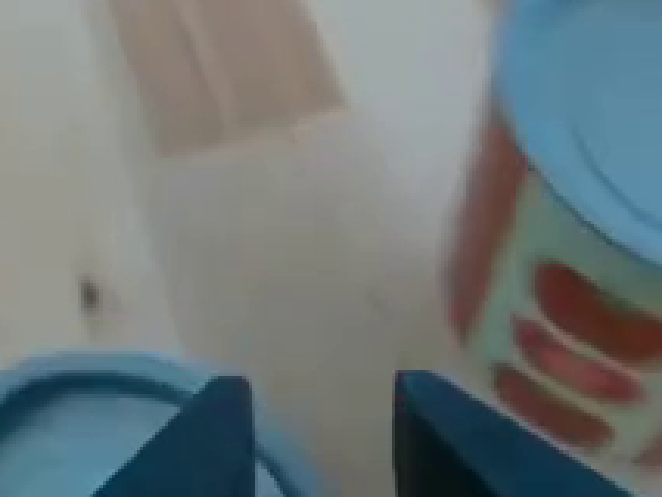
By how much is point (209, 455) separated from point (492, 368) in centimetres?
8.5

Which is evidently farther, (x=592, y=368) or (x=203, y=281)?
(x=203, y=281)

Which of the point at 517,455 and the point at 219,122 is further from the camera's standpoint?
the point at 219,122

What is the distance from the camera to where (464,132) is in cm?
19.0

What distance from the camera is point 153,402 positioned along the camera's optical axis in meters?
0.163

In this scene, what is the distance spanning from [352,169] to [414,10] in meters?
0.040

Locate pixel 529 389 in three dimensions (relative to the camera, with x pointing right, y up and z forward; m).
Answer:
(0.029, -0.021, 0.155)

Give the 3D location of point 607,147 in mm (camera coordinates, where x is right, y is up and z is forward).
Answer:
(32, 12, 122)

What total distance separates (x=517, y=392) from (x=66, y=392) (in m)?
0.072

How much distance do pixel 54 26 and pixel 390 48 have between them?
6.8 cm

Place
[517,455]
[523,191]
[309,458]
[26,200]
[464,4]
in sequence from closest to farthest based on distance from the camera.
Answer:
[517,455] < [523,191] < [309,458] < [26,200] < [464,4]

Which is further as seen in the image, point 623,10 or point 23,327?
point 23,327

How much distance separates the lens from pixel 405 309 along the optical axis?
172mm

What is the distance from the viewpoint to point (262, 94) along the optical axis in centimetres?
19.4

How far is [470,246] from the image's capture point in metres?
0.151

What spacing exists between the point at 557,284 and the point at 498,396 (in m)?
0.042

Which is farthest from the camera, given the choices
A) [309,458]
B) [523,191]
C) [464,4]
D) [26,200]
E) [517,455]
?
[464,4]

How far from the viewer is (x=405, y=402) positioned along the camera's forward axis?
0.100 metres

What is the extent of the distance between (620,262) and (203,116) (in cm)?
9.7

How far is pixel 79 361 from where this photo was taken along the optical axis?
0.540 feet

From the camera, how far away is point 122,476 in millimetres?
79

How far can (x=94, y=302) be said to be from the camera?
0.562 feet

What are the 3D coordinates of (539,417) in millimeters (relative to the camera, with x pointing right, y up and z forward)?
(32, -26, 160)
